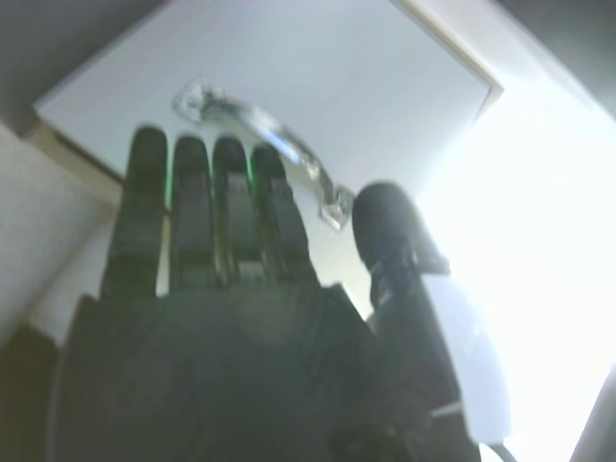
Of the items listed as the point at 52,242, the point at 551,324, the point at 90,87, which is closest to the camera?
the point at 90,87

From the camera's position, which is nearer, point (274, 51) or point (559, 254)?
point (274, 51)

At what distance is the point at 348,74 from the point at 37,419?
507 mm

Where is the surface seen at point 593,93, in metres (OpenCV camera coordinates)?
(0.506, -0.275, 0.511)

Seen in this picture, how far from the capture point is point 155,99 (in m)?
0.21

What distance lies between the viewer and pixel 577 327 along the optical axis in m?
0.49

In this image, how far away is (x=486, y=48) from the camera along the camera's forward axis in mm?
474

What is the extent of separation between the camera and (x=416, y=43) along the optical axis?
267 mm

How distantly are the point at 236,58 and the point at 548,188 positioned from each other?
0.52 metres

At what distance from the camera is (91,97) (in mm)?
199

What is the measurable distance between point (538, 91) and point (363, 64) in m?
0.42

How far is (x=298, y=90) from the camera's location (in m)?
0.24

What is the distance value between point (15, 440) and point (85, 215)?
0.28m

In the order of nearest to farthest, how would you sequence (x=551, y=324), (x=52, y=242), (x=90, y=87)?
(x=90, y=87), (x=52, y=242), (x=551, y=324)

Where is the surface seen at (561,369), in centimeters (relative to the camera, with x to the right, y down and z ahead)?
(41.8, 20.1, 48.5)

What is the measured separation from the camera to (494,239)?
464 mm

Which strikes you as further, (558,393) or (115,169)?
(558,393)

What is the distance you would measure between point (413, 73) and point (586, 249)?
0.47 meters

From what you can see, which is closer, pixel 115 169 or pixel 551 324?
pixel 115 169

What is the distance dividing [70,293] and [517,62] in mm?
738

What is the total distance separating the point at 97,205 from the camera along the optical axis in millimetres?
329

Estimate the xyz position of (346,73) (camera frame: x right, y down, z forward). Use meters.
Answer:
(0.031, -0.145, 0.252)

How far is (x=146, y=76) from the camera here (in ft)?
0.69
